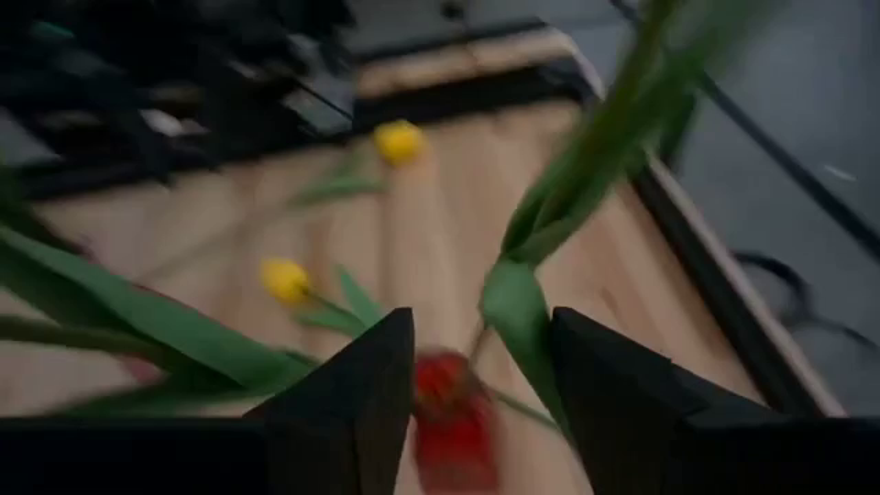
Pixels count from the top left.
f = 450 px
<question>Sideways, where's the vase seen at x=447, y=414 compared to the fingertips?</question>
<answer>left by 0.9 centimeters</answer>
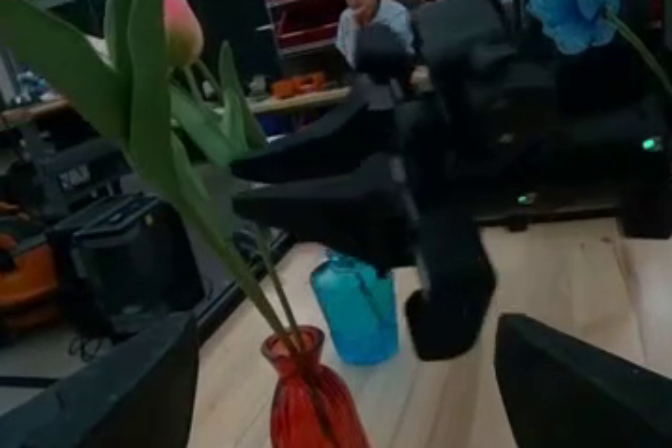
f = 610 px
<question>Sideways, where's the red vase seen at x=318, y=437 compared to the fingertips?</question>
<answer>left by 0.3 centimeters</answer>
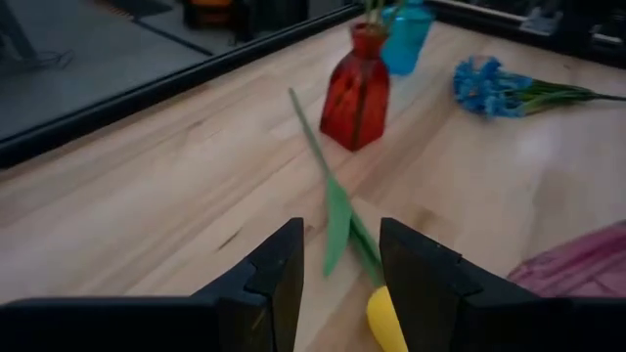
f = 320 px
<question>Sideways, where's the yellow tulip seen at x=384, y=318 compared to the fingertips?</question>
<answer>right by 2.9 centimeters</answer>
